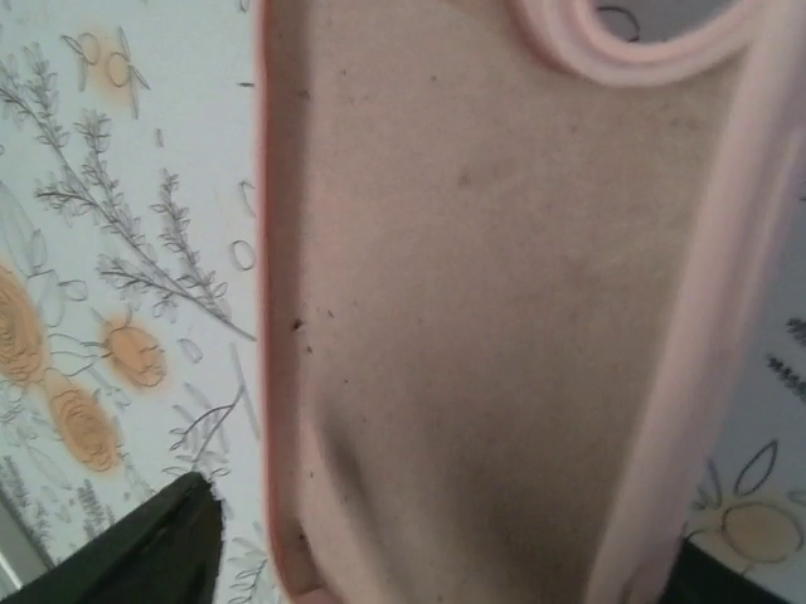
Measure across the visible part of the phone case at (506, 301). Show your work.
Physical size ≈ 8.5 cm
Edges: (261, 301), (756, 301)
Size in pixels = 756 − 261 = 495 px
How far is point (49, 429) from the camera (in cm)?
16.7
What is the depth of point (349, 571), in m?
0.12
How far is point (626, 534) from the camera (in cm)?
6.8
